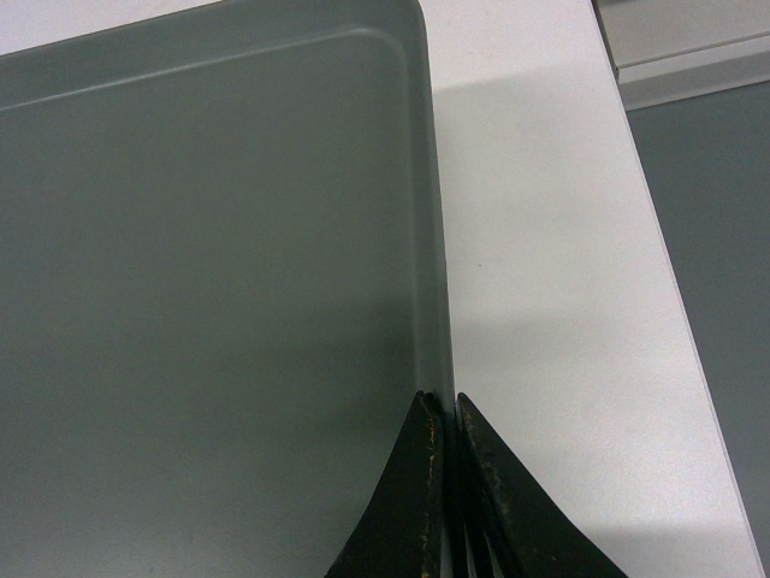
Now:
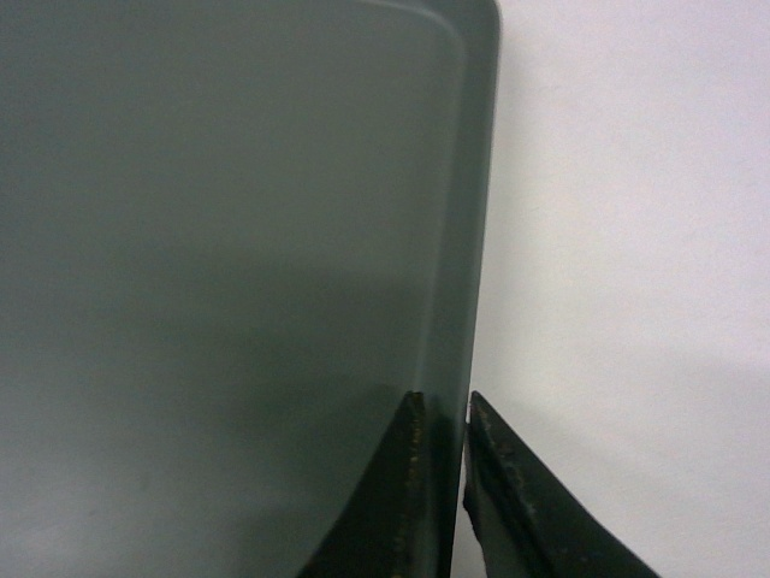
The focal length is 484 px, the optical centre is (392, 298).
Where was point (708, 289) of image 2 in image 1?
[437, 70]
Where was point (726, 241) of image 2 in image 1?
[444, 43]
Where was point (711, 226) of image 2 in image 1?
[436, 40]
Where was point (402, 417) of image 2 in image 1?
on the gripper
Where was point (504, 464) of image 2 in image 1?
on the gripper
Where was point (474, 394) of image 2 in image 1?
on the gripper
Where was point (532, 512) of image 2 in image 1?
on the gripper
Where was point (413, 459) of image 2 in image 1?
on the gripper
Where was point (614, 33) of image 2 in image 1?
out of view
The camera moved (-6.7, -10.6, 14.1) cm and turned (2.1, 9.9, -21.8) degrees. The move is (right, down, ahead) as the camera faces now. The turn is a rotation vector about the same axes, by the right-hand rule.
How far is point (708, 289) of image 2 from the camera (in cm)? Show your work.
In image 1: (437, 70)
Lens distortion: small
Corrected for the turn = (437, 70) rotated by (-2.1, -9.9, 21.8) degrees = (431, 111)
Parallax in x = 431 - 708 = -277 px
Pixels from centre = 431 - 392 = 39 px
Depth = (focal length · move right - pixels from centre · move ahead) / parallax = (484 · (-6.7) - 39 · 14.1) / (-277) = (-3242.8 - 549.9) / (-277) = -3792.7 / (-277) = 13.7 cm
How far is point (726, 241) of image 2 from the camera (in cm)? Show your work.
In image 1: (444, 43)
Lens distortion: small
Corrected for the turn = (444, 43) rotated by (-2.1, -9.9, 21.8) degrees = (446, 90)
Parallax in x = 446 - 726 = -280 px
Pixels from centre = 446 - 392 = 54 px
Depth = (focal length · move right - pixels from centre · move ahead) / parallax = (484 · (-6.7) - 54 · 14.1) / (-280) = (-3242.8 - 761.4) / (-280) = -4004.2 / (-280) = 14.3 cm
